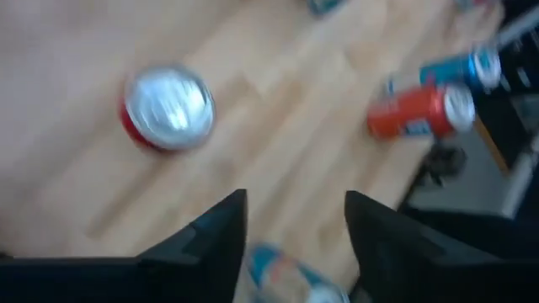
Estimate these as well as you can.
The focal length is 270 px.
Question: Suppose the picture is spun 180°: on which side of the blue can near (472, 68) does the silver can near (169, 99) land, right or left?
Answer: right

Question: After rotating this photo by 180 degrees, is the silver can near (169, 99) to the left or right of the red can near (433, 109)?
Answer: right

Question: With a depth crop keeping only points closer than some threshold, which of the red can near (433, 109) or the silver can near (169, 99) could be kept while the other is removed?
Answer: the silver can

